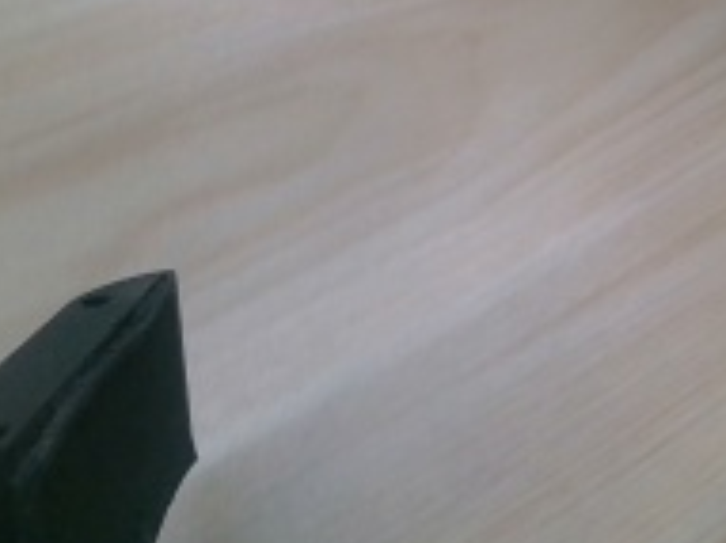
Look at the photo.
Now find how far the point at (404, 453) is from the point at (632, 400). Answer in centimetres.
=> Close to 4 centimeters.
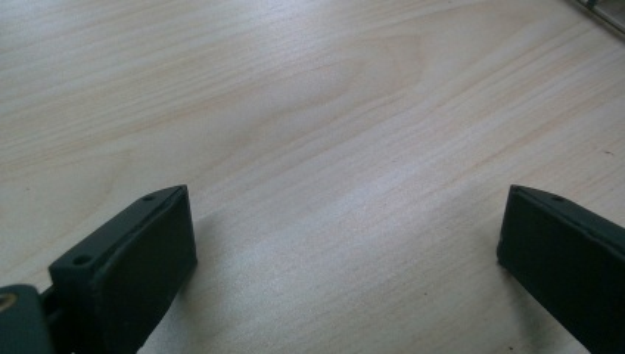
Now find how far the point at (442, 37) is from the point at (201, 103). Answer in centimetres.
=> Close to 11 centimeters.
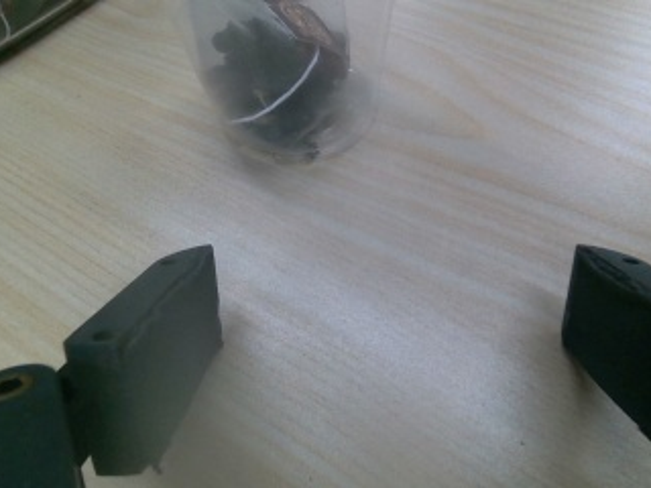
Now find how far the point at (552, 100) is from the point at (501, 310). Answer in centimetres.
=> Close to 7 centimeters.
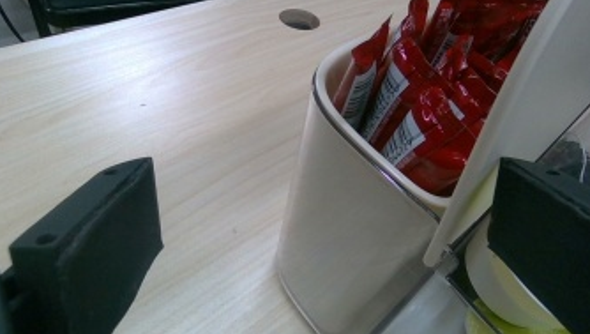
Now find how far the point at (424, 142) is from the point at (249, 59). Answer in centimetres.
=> Close to 30 centimeters.
